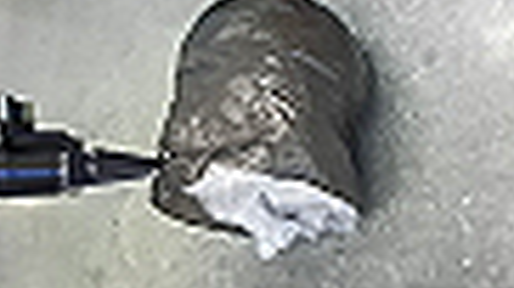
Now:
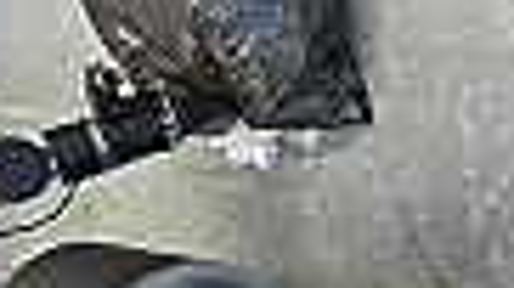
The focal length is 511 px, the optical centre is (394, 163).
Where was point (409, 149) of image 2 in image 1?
[420, 241]
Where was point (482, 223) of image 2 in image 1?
out of view
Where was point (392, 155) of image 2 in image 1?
[404, 245]
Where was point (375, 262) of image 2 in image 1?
out of view
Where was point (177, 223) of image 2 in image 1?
out of view
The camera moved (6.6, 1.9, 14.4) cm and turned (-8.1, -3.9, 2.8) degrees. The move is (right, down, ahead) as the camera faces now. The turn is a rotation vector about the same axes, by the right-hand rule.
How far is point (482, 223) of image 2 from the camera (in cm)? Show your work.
In image 1: out of view, so can't triangulate
Estimated depth ≈ 48.1 cm
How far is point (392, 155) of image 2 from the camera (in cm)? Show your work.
In image 1: (404, 245)
Lens distortion: small
Without the rotation = (404, 245) rotated by (8.1, 3.9, -2.8) degrees = (441, 171)
Parallax in x = 441 - 392 = 49 px
Pixels from centre = 441 - 394 = 47 px
Depth = (focal length × move right - pixels from centre × move ahead) / parallax = (511 × 6.6 - 47 × 14.4) / 49 = (3372.6 - 676.8) / 49 = 2695.8 / 49 = 55.0 cm
